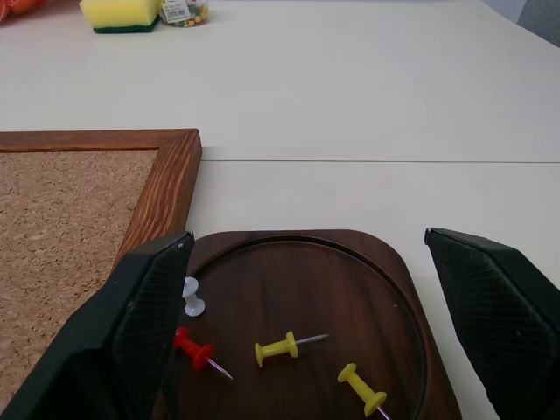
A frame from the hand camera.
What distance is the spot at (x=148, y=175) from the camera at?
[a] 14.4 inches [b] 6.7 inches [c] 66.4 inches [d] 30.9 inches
b
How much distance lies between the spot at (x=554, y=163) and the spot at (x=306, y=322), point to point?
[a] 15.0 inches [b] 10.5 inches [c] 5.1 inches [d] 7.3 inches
d
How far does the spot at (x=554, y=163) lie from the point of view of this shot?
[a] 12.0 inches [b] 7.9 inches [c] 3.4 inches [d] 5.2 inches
b
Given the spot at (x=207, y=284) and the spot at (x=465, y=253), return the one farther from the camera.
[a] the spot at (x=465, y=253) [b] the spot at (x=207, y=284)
b
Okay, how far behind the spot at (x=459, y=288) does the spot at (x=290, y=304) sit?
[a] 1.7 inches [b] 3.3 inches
a
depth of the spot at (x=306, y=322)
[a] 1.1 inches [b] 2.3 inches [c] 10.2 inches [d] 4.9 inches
d
